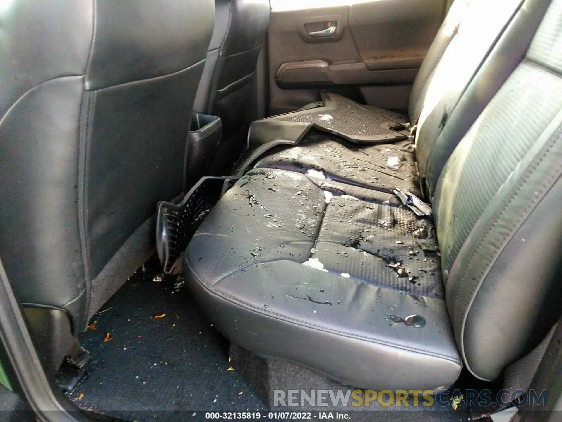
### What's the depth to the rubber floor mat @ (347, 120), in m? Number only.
1.598

